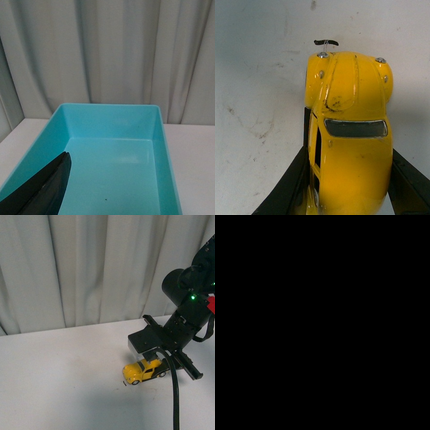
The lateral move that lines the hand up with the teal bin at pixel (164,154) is 2.2 inches right.
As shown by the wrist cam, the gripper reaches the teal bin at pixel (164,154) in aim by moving down.
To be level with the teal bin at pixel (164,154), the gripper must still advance 6.9 inches.
